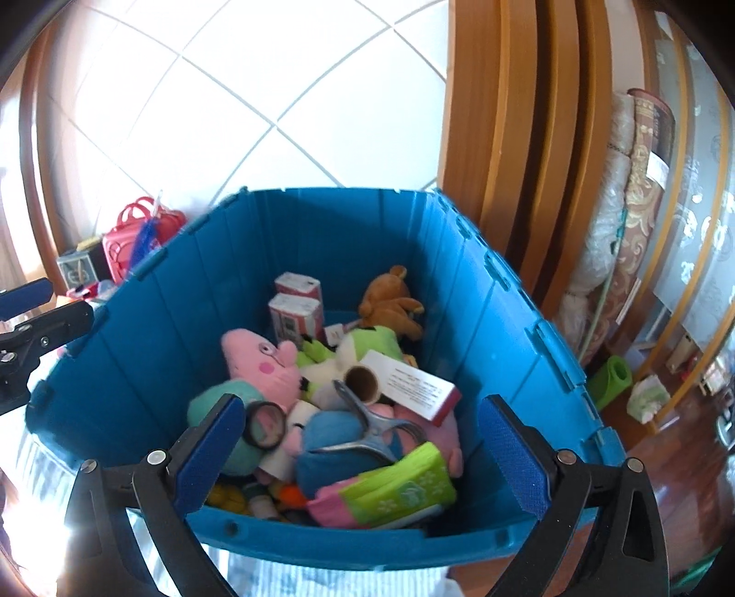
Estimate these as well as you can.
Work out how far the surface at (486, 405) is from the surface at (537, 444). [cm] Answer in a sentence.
The distance is about 3.1 cm.
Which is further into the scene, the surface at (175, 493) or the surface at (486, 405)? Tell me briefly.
The surface at (486, 405).
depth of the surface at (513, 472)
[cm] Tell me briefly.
Somewhere near 7.3 cm.
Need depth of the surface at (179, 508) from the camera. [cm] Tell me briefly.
Roughly 4.6 cm from the viewpoint.
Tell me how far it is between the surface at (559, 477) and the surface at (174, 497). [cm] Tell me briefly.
Looks like 10.3 cm.
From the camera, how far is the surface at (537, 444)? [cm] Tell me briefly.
Roughly 6.8 cm.
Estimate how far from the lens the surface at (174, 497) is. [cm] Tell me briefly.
Depth: 4.7 cm.
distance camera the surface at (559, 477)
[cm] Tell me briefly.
Approximately 5.4 cm.
